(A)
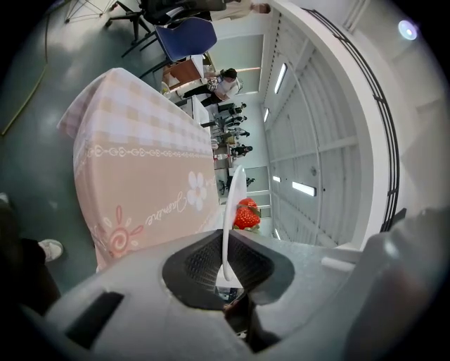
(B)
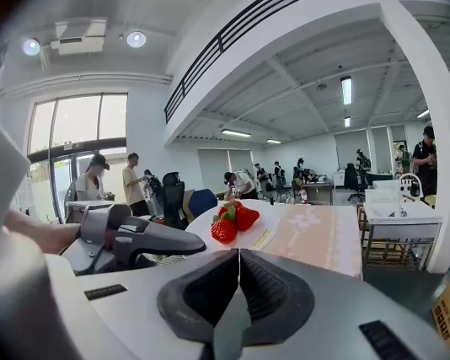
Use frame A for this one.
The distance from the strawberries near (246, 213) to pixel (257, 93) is six hundred forty-seven centimetres.
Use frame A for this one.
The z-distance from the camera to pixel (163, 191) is twenty-eight centimetres.
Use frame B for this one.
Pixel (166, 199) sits one hundred sixty-four centimetres from the camera.
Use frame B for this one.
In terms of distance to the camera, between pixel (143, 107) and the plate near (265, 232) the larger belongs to pixel (143, 107).
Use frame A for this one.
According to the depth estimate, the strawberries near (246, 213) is fifteen centimetres from the camera.
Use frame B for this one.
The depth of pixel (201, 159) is five hundred fourteen centimetres.
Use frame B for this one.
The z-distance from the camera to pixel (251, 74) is one hundred eighty-nine centimetres.
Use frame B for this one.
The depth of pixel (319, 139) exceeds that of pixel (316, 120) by ninety centimetres.
